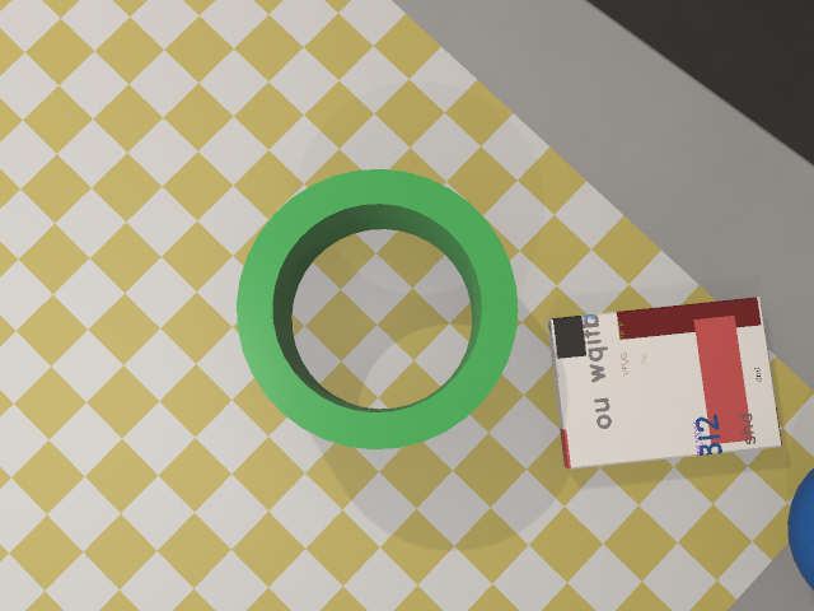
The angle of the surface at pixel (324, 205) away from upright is 90°.
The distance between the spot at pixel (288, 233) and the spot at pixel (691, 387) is 0.17 metres.
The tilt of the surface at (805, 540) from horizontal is 81°.
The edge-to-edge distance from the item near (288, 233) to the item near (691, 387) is 0.02 metres.
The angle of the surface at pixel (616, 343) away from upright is 90°.
